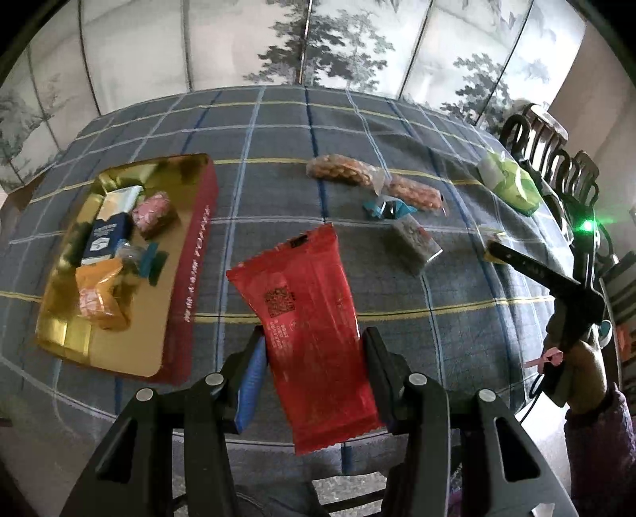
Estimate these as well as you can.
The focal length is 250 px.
(1) Depth reading at the point at (332, 425)?
(a) 17.0 centimeters (b) 9.9 centimeters
Solution: (b) 9.9 centimeters
(2) Ranking the point at (432, 74) and the point at (162, 325) by distance from the camera, which comes out farther?
(a) the point at (162, 325) (b) the point at (432, 74)
Solution: (b) the point at (432, 74)
(3) Is the point at (352, 398) farther from the camera than the point at (177, 407), or is it the other way around?
(a) the point at (352, 398) (b) the point at (177, 407)
Solution: (a) the point at (352, 398)
(4) How far is the point at (189, 155) from where the picture was taken?
(a) 10.7 centimeters (b) 5.0 centimeters (c) 23.1 centimeters
Solution: (c) 23.1 centimeters
(5) The point at (280, 471): more than 30 centimeters from the lens or not?
(a) No (b) Yes
Solution: (a) No
(6) Distance from the point at (189, 155) to the point at (280, 471)?
(a) 58.0 centimeters (b) 18.1 centimeters (c) 103.9 centimeters (d) 32.4 centimeters
Solution: (d) 32.4 centimeters
